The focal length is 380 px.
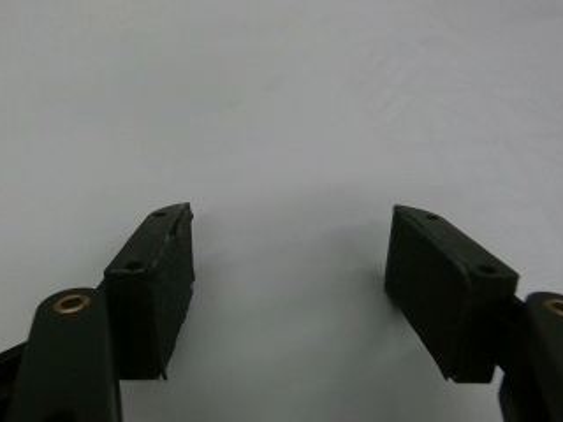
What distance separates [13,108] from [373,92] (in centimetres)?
15.5

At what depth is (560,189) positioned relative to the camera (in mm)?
155

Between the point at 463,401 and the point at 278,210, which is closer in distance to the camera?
the point at 463,401

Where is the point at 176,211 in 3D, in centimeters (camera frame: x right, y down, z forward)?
(-2.5, 0.0, 9.1)

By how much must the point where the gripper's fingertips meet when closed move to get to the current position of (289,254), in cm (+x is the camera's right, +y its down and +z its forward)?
(0.1, 0.8, 1.8)

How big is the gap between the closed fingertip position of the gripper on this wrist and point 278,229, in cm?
2.2

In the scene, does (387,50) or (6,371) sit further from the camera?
(387,50)

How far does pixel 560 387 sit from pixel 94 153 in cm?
15.0

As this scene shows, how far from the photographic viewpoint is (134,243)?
76 millimetres

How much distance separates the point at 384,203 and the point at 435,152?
35mm

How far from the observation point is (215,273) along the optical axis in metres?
0.124

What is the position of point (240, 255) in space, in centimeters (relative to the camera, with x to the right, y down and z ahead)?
(-1.4, 1.5, 12.9)

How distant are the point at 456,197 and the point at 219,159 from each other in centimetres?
9.2

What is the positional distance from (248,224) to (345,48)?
0.360 ft

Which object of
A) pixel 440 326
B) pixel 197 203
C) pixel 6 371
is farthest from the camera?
pixel 197 203

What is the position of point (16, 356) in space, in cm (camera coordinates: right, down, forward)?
(-4.4, 2.4, 6.0)

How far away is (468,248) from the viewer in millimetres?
79

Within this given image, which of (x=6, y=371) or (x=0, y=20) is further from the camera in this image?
(x=0, y=20)

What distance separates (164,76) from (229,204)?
7.4 cm

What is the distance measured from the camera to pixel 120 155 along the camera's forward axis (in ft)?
0.474

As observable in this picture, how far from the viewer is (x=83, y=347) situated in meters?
0.053

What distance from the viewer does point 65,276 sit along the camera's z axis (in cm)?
11.5

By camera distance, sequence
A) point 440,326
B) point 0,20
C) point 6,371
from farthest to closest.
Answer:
point 0,20
point 440,326
point 6,371

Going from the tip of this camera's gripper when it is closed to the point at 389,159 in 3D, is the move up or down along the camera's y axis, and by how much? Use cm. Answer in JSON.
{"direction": "up", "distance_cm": 2.7}

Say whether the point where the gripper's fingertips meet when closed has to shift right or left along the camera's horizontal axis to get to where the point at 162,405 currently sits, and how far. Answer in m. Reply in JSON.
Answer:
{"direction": "left", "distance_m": 0.034}

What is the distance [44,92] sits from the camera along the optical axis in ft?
0.510

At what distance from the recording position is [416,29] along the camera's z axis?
0.661ft
